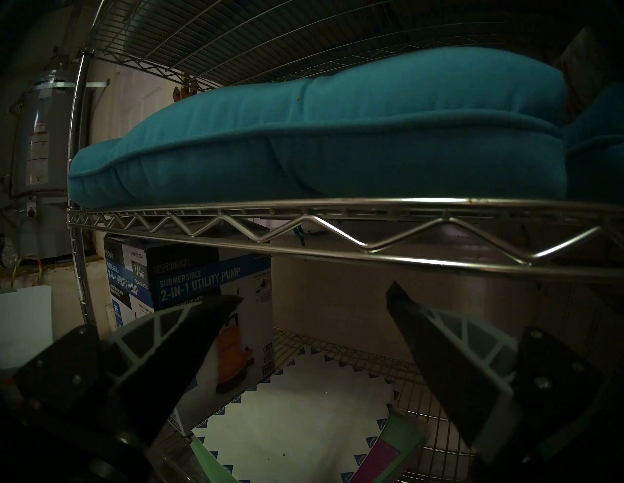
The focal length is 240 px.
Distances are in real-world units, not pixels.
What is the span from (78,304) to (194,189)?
1.662 ft

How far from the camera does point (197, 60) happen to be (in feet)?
1.655

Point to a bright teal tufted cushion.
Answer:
(317, 134)

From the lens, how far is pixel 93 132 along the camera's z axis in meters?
1.537

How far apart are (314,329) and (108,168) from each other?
66.1 centimetres

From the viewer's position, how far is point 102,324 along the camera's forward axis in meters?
1.549

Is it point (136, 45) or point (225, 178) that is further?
point (136, 45)

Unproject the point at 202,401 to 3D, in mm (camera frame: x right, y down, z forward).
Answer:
(-181, 281, 360)

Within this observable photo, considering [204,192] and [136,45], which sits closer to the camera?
[204,192]

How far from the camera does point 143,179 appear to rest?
17.2 cm

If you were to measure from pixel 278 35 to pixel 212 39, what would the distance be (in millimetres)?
138

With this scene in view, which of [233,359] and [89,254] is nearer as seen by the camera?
[233,359]

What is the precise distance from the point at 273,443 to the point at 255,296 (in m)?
0.247

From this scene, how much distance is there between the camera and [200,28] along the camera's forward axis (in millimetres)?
388

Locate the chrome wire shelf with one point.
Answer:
(337, 219)

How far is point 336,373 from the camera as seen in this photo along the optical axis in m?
0.445

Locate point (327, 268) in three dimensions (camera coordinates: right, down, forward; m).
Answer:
(0.053, 0.093, 0.670)

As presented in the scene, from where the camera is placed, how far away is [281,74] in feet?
1.958

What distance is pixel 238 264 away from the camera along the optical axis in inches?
16.29
